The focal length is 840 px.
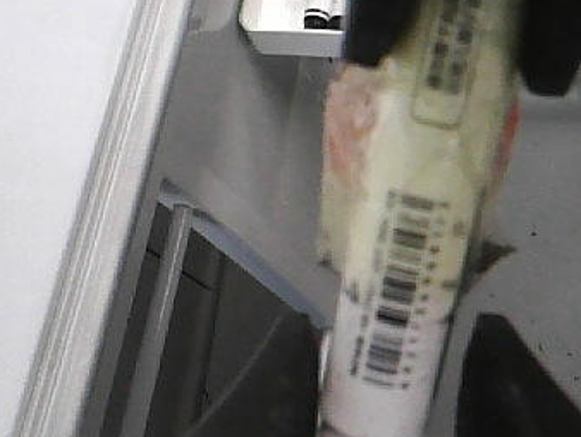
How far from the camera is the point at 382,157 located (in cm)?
9.6

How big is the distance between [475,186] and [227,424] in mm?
37

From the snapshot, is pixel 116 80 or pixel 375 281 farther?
pixel 116 80

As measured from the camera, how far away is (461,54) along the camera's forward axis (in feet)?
0.30

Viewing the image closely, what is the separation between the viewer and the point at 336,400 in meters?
0.11

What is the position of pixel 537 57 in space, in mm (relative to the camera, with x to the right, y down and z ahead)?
(28, -18, 92)

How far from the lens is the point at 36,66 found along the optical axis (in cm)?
28.8

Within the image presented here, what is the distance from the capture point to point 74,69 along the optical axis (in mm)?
296

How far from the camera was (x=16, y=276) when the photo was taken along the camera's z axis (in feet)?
0.91

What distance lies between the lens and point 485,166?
9.5 cm

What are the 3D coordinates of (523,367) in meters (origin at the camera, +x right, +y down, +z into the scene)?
(0.027, 0.017, 0.098)

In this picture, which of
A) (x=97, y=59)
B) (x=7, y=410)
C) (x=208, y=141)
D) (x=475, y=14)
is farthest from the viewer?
(x=208, y=141)

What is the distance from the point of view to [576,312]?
103.1cm

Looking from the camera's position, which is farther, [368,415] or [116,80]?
[116,80]

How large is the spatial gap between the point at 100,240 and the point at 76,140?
35mm

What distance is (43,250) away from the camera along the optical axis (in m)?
0.28

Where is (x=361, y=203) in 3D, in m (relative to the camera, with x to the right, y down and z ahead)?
(0.008, -0.002, 0.099)

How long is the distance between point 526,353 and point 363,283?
0.85 inches

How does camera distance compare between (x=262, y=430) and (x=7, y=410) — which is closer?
(x=262, y=430)

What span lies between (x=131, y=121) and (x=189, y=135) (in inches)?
4.25

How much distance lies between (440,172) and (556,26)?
0.02 m

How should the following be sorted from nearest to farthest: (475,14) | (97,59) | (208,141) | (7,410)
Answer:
(475,14) → (7,410) → (97,59) → (208,141)
